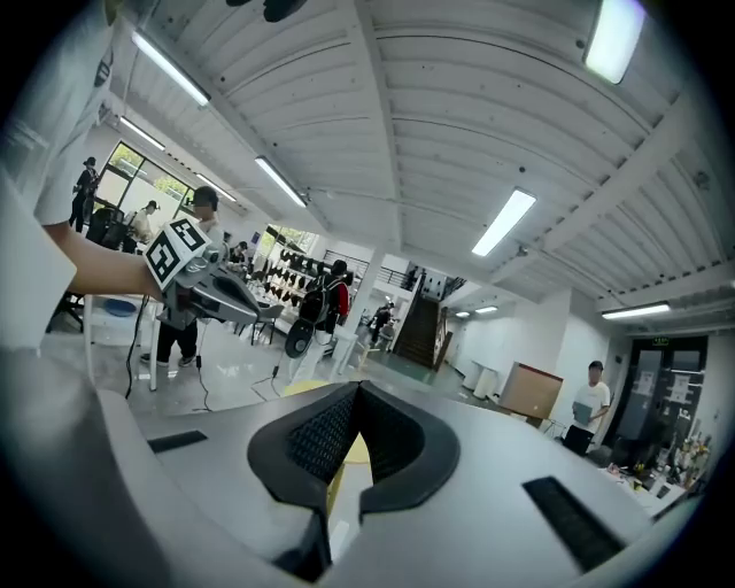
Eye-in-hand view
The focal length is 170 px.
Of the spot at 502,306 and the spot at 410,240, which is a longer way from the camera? The spot at 502,306
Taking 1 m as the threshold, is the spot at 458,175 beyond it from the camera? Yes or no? Yes
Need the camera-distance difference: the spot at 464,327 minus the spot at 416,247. 1.53 m
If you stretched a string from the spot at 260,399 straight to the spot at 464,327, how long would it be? 5.62 m
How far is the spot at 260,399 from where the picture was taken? 1.47 m
